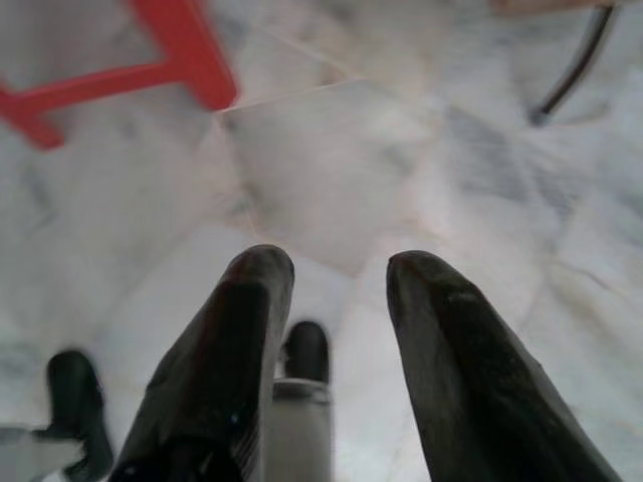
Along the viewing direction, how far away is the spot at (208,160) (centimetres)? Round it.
66 centimetres.

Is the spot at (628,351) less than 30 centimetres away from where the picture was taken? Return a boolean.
False

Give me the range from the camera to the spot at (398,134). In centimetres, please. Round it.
69 centimetres.

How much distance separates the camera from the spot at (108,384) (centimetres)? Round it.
62 centimetres.

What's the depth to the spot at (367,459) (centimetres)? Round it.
63 centimetres.

